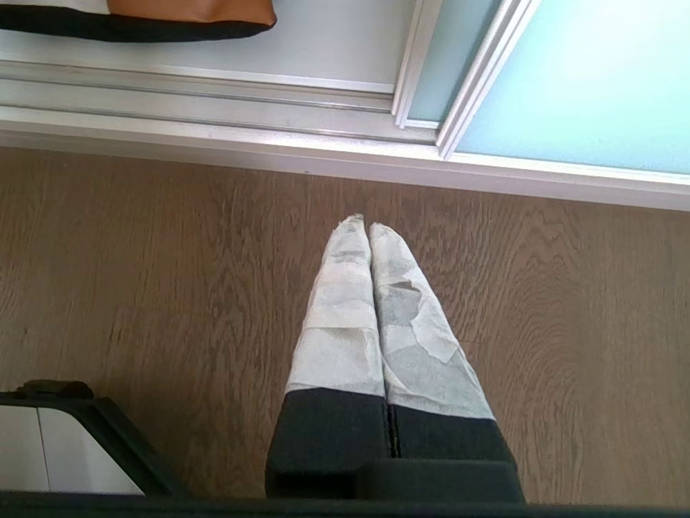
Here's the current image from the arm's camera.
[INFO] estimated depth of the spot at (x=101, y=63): 62 centimetres
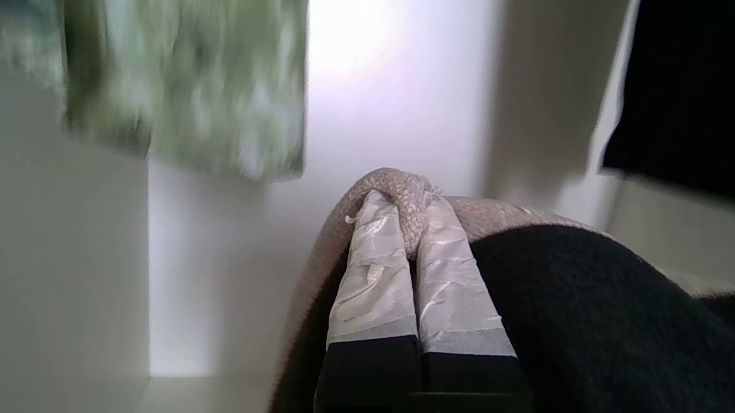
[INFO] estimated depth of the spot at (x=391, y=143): 56 centimetres
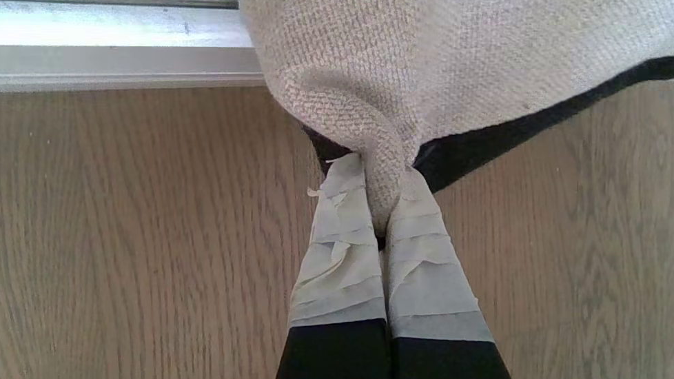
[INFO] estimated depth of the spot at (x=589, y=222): 41 centimetres
